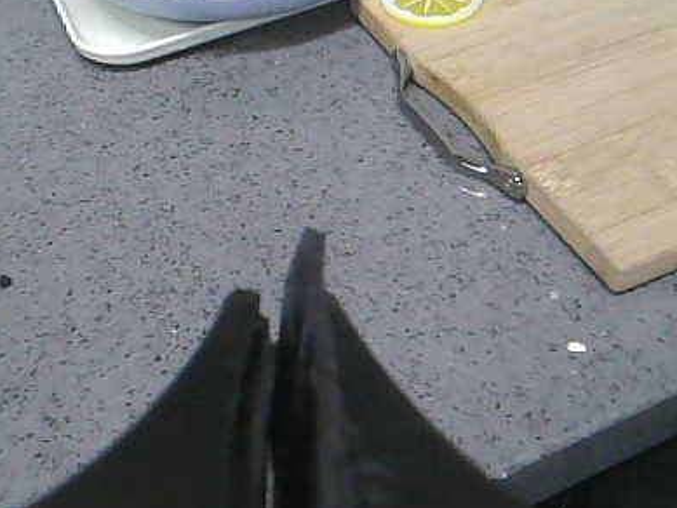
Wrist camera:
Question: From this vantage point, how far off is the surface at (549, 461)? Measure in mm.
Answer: 320 millimeters

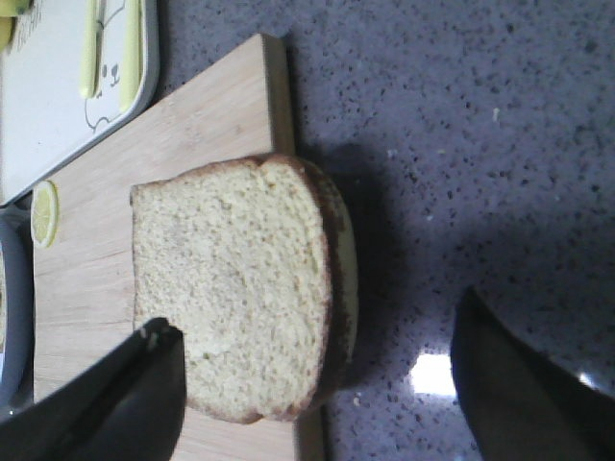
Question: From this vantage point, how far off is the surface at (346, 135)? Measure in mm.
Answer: 207 millimeters

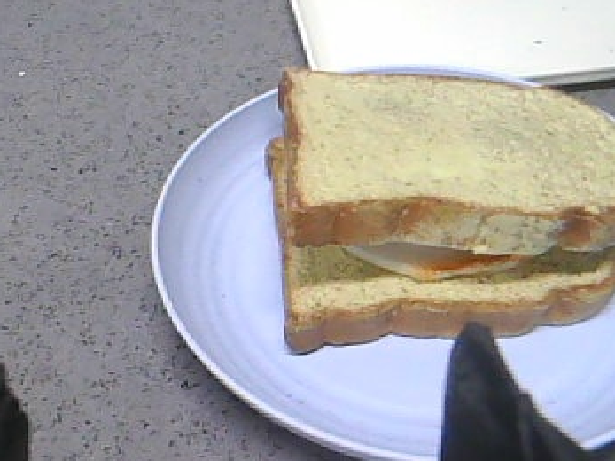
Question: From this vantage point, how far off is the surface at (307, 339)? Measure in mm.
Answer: 336 millimeters

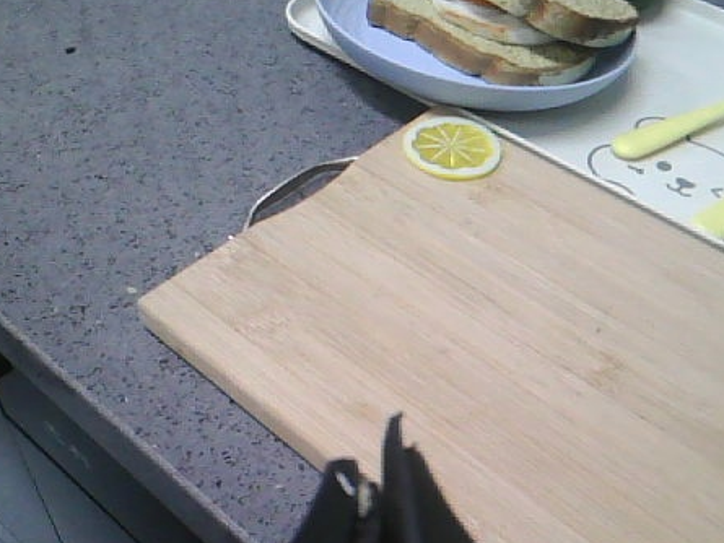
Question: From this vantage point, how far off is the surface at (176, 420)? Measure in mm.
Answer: 351 millimeters

